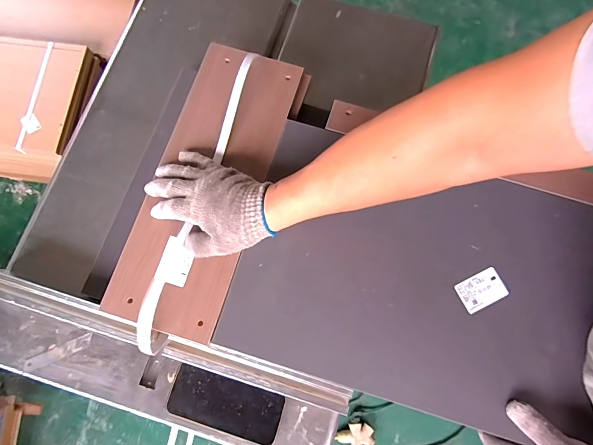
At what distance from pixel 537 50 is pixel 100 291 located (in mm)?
560

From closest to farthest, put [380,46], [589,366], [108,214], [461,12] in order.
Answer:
[589,366], [108,214], [380,46], [461,12]

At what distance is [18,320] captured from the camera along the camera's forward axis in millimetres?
500

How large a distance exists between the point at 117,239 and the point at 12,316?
0.609 ft

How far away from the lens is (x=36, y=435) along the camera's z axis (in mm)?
1090

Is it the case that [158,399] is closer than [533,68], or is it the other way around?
[533,68]

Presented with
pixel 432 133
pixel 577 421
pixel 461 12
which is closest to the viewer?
pixel 432 133

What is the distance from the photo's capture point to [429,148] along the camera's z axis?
0.298 meters

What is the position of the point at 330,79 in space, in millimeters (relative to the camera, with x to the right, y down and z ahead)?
(62, -259, 659)

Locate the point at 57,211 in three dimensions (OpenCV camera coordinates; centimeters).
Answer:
(-38.1, -1.6, 54.8)

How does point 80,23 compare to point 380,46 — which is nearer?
point 380,46

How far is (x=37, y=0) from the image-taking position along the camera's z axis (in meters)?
1.355

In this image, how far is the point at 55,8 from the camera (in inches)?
52.86

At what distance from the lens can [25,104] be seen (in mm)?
1123

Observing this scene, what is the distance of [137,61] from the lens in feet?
2.098

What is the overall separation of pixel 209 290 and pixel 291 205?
160 mm

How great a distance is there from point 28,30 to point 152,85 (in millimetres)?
1128

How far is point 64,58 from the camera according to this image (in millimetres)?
1185

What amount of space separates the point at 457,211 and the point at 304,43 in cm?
40.3

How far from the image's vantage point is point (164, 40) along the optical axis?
653 millimetres

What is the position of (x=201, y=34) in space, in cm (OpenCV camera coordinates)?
(-17.5, -34.2, 65.6)

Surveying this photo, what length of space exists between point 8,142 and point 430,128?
1308 mm
